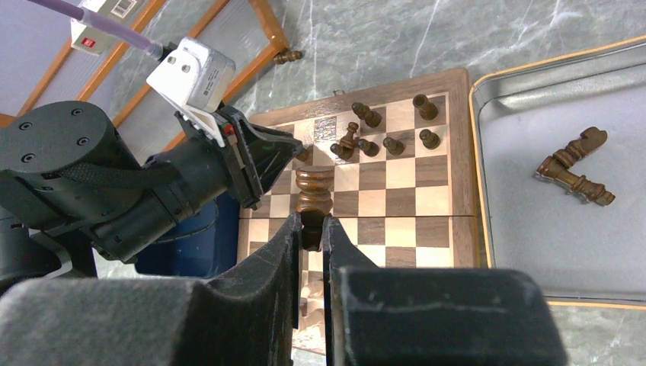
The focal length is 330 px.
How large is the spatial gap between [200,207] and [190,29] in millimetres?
493

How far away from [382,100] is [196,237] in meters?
0.354

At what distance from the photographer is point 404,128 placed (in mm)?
339

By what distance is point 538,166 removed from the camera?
0.292m

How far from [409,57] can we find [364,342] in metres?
0.391

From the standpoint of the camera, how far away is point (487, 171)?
31.4cm

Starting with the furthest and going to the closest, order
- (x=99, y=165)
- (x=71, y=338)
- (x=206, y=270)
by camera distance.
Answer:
(x=206, y=270) > (x=99, y=165) > (x=71, y=338)

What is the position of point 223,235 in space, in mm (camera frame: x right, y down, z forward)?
(-135, 69, 422)

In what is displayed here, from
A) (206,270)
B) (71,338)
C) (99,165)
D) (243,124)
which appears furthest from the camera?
(206,270)

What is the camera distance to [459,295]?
33mm

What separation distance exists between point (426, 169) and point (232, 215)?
0.837 ft

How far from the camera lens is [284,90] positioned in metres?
0.472

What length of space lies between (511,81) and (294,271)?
0.266 m

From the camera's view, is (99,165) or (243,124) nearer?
(99,165)

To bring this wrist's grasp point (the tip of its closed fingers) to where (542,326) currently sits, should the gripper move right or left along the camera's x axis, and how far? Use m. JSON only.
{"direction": "right", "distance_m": 0.026}

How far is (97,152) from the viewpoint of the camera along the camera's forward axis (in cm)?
19.3

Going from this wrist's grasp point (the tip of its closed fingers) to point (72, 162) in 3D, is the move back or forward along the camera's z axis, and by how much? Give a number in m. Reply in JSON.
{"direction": "forward", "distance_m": 0.033}

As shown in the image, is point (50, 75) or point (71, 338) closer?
point (71, 338)

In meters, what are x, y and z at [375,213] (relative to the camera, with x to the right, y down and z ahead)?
(0.048, 0.032, 0.340)

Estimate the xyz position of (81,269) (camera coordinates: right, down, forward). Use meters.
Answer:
(-0.178, 0.063, 0.235)

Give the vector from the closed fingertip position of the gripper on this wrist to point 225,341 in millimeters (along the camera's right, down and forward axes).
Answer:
(-10, 6, -99)

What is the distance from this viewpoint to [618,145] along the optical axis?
264 millimetres

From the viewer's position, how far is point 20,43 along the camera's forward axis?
2.112 ft

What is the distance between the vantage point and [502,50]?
1.068 ft

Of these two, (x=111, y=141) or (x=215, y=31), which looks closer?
(x=111, y=141)

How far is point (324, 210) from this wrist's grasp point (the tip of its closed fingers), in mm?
10

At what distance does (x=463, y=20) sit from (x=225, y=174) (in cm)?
29.4
